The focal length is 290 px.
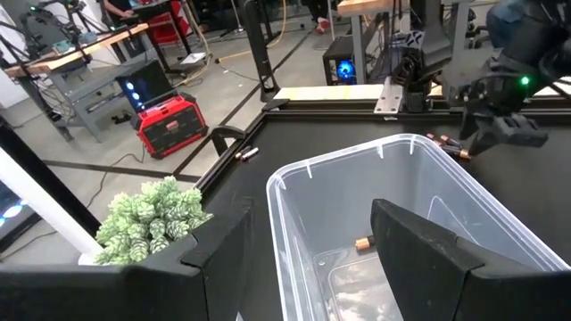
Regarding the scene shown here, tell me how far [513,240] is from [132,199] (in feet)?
1.345

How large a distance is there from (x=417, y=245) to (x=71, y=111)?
3.918m

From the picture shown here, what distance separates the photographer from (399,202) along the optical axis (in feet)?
1.225

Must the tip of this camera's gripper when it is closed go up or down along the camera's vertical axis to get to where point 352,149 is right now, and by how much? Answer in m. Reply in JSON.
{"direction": "up", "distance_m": 0.035}

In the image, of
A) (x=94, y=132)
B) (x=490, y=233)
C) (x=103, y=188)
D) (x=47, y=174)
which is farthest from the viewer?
(x=94, y=132)

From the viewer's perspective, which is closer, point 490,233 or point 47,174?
point 490,233

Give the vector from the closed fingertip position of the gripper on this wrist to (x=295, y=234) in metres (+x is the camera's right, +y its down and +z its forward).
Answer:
(-0.002, 0.062, 0.219)

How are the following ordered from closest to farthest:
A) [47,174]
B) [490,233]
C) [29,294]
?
1. [29,294]
2. [490,233]
3. [47,174]

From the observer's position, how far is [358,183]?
14.01 inches

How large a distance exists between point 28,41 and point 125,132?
1139 millimetres

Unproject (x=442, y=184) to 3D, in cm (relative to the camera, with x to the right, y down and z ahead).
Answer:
(15.8, 2.2, 29.4)

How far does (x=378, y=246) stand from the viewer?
99 mm

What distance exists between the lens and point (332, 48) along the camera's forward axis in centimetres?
235.6

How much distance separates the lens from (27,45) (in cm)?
267.4

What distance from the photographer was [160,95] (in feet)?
10.466

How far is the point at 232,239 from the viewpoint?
3.07 inches

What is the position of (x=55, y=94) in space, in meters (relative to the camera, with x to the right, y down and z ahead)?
(-2.562, -0.750, 3.145)

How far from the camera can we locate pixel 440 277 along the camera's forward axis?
0.217 feet

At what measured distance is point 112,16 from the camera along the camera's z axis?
3.283 metres

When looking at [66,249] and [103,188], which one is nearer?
[66,249]

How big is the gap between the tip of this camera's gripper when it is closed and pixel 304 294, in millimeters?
166

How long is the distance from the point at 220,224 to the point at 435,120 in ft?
2.080

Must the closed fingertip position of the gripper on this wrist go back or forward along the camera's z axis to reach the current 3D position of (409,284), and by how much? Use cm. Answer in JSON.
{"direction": "back", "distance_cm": 3.0}

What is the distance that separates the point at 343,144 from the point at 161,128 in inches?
82.18

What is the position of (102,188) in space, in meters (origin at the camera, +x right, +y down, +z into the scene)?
(-1.468, 0.202, 2.258)

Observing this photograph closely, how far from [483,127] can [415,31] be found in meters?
0.223

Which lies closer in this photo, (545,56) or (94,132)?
(545,56)
